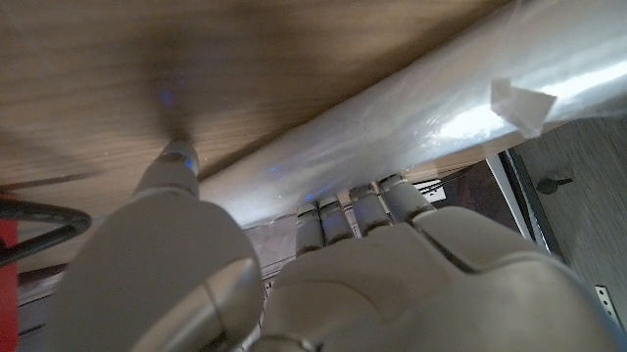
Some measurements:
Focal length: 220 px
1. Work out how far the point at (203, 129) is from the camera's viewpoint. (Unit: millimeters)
122
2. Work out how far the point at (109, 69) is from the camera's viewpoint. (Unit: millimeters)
76
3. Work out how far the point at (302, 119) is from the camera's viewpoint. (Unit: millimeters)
136
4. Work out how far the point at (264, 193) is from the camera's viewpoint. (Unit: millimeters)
132
